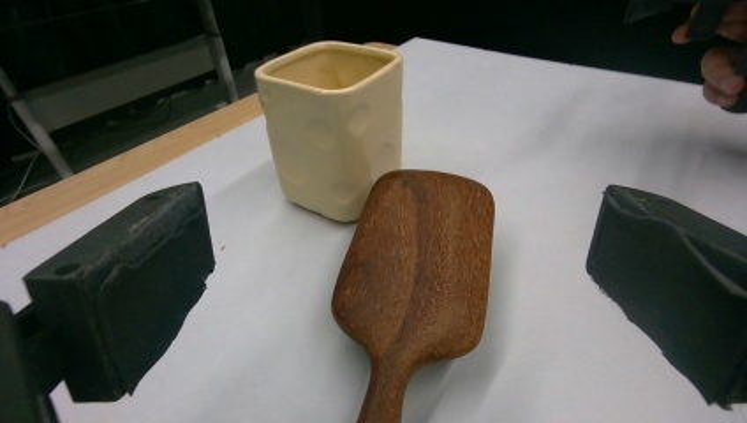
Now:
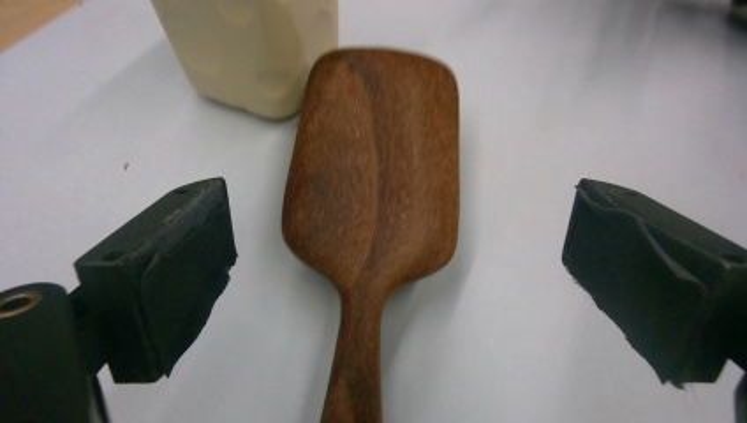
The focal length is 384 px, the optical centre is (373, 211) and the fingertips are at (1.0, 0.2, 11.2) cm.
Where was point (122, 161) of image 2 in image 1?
[220, 244]
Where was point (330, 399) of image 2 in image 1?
out of view
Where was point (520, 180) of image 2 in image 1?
[556, 290]
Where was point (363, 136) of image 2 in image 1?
[407, 234]
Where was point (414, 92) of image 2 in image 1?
[454, 204]
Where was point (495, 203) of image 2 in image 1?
[530, 308]
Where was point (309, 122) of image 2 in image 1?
[366, 222]
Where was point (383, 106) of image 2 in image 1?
[426, 213]
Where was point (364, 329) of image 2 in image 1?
[388, 395]
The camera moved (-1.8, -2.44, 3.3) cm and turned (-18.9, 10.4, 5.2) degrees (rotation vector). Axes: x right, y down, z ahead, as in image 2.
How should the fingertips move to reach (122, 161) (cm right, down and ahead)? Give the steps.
In image 1: (220, 244)
Lens distortion: small
Without the rotation = (220, 244) rotated by (18.9, -10.4, -5.2) degrees = (125, 131)
Shift in y = 131 - 161 = -30 px
Pixels from centre = 131 - 211 = -80 px
Depth = (focal length * move down - pixels from centre * move ahead) / shift = (384 * (-2.44) - (-80) * 3.3) / (-30) = (-936.96 - (-264)) / (-30) = -672.96 / (-30) = 22.4 cm
Right of the camera ~ -14.8 cm
Down from the camera ~ -3.0 cm
From the fingertips = (right, down, depth) - fingertips = (-14.8, -3.0, 22.4) - (1.0, 0.2, 11.2) = (-15.8, -3.2, 11.2) cm
Between the fingers? no
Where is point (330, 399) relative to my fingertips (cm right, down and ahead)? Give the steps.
In image 1: out of view, so can't triangulate
Depth by eye ~ 14.6 cm
Right of the camera = (x - centre x) * depth / focal length = (330 - 373) * 14.6 / 384 = -1.6 cm
Down from the camera = (y - centre y) * depth / focal length = (399 - 211) * 14.6 / 384 = 7.1 cm
From the fingertips = (right, down, depth) - fingertips = (-1.6, 7.1, 14.6) - (1.0, 0.2, 11.2) = (-2.6, 6.9, 3.4) cm
Between the fingers? no
